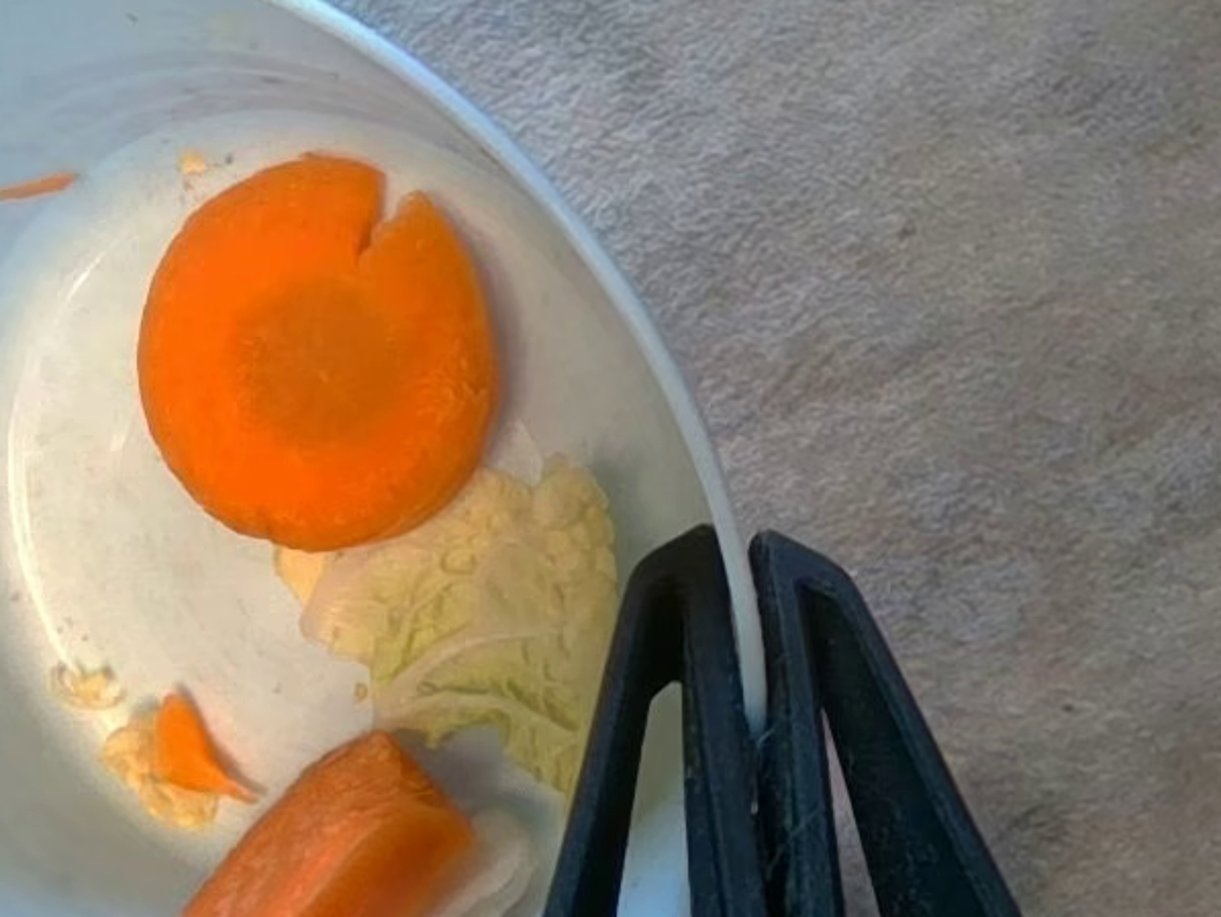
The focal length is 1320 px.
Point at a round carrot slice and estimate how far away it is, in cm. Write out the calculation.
Position in the image: (315, 331)
Edge pixels: (267, 168), (361, 542)
Span in the image = sqrt((361 - 267)**2 + (542 - 168)**2) = 386 px
True span ~ 4.2 cm
Depth = focal length * true span / span in the image = 1320 * 4.2 / 386 = 14.4 cm
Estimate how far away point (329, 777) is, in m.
0.15
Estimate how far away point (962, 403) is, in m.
0.75
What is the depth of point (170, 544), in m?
0.16
